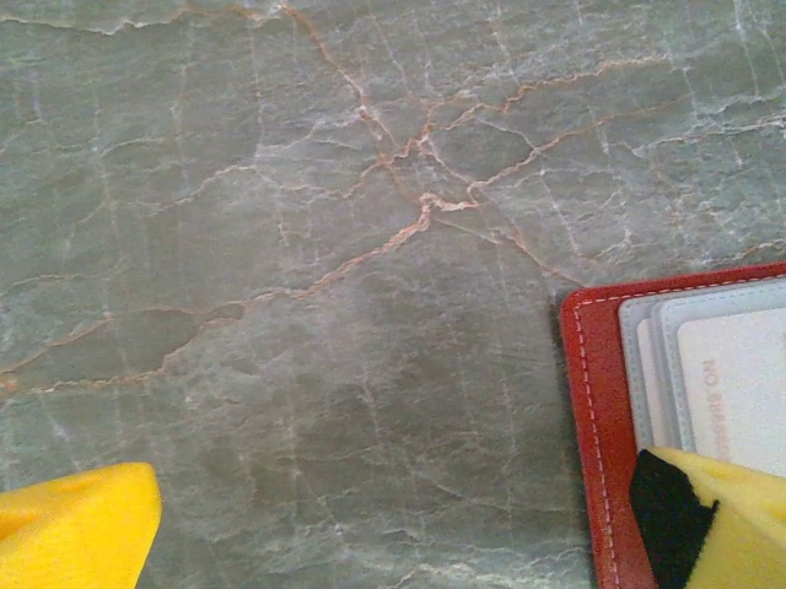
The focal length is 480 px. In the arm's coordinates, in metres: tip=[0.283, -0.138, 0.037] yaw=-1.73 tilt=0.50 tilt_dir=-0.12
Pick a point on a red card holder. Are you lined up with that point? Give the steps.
Red card holder: pixel (587, 315)
Where the gripper would land: (397, 439)
Offset right in the image ≈ 0.047 m
Offset up in the image ≈ 0.030 m
Image right, in the arm's axes = (cos(yaw), sin(yaw)) = (cos(-1.73), sin(-1.73)) = (-0.159, -0.987)
Image up, in the arm's axes = (-sin(yaw), cos(yaw)) = (0.987, -0.159)
Move = offset right × image right + offset up × image up = 0.047 × (-0.159, -0.987) + 0.030 × (0.987, -0.159) = (0.022, -0.051) m
Target = tip + move = (0.283, -0.138) + (0.022, -0.051) = (0.305, -0.189) m
Distance to move = √(0.022² + (-0.051)²) = 0.056 m
Lined up (within 0.02 m)? 0.056 ≥ 0.02, so no
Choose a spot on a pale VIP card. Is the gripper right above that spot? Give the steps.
Pale VIP card: pixel (732, 355)
Where the gripper would land: (397, 439)
Offset right in the image ≈ 0.077 m
Offset up in the image ≈ 0.019 m
Image right, in the arm's axes = (cos(yaw), sin(yaw)) = (cos(-1.73), sin(-1.73)) = (-0.159, -0.987)
Image up, in the arm's axes = (-sin(yaw), cos(yaw)) = (0.987, -0.159)
Move = offset right × image right + offset up × image up = 0.077 × (-0.159, -0.987) + 0.019 × (0.987, -0.159) = (0.007, -0.079) m
Target = tip + move = (0.283, -0.138) + (0.007, -0.079) = (0.290, -0.217) m
Distance to move = √(0.007² + (-0.079)²) = 0.079 m
Lined up (within 0.02 m)? 0.079 ≥ 0.02, so no
